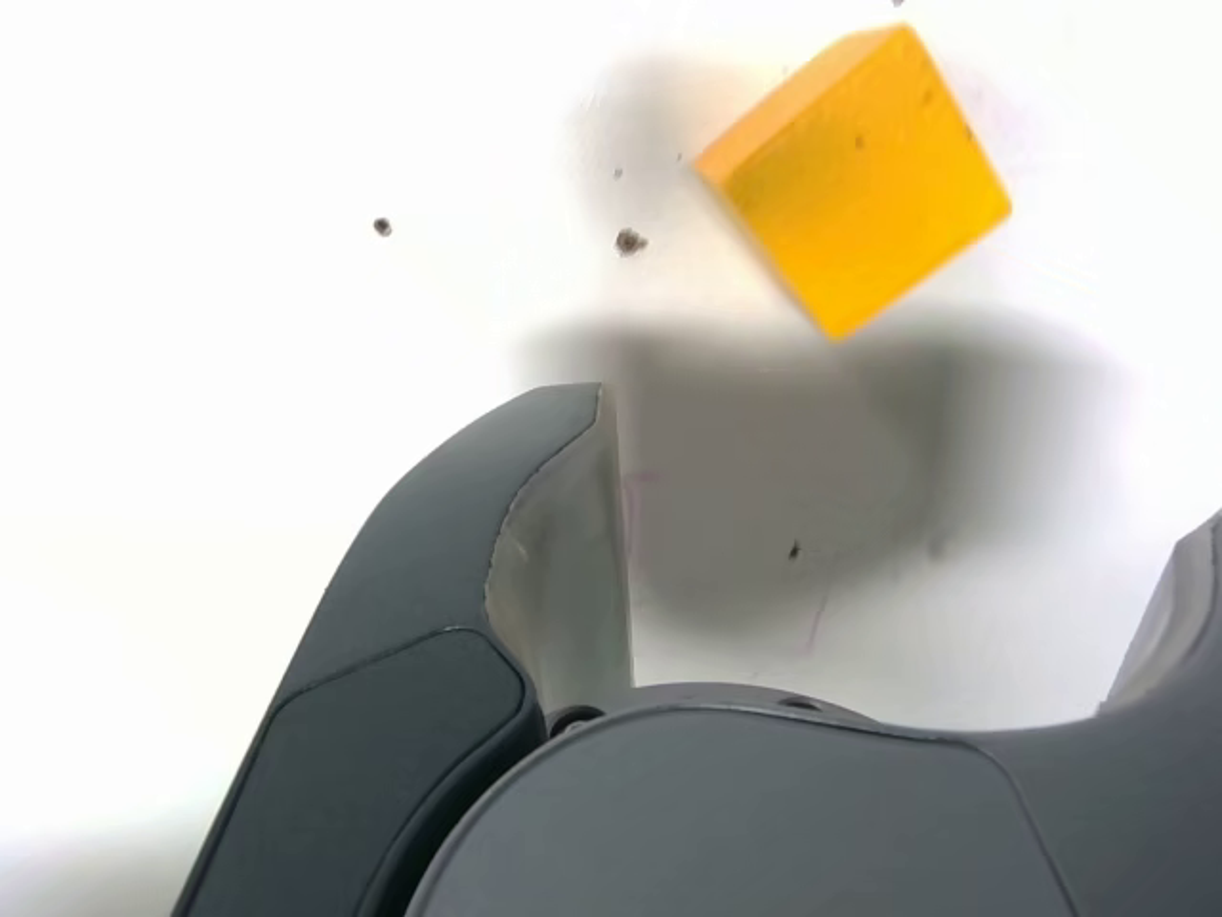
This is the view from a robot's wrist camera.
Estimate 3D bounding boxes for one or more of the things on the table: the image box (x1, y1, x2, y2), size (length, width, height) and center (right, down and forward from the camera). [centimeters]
- yellow cube: [697, 25, 1010, 338]; [4.2, 4.1, 3.8]; [4.5, -5.7, 15.3] cm

